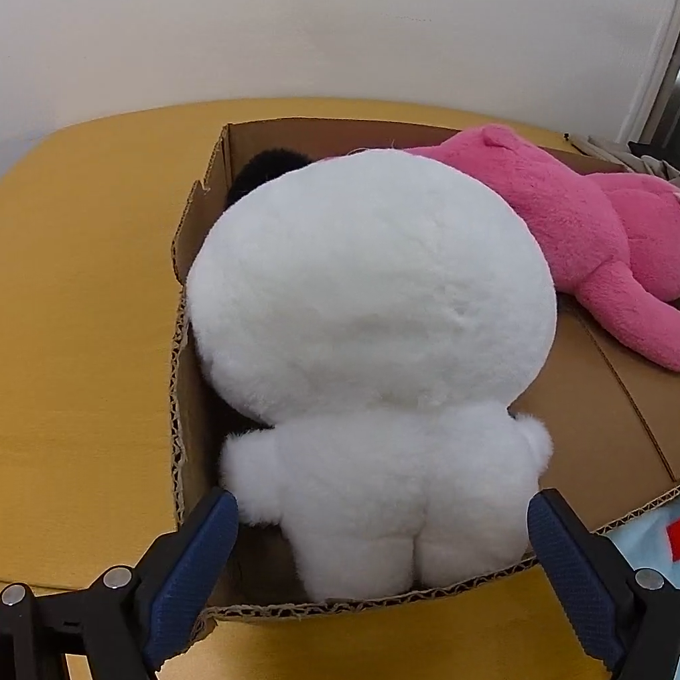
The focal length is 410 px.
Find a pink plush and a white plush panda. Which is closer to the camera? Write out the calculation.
Pink plush: pixel (621, 244), depth ≈ 26.3 cm
White plush panda: pixel (372, 302), depth ≈ 11.9 cm
Depths: 11.9 < 26.3
Answer: white plush panda
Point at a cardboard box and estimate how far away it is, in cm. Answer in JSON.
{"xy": [636, 432], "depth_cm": 24.3}
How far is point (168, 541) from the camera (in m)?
0.082
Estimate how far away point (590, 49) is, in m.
0.611
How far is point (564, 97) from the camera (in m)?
0.713
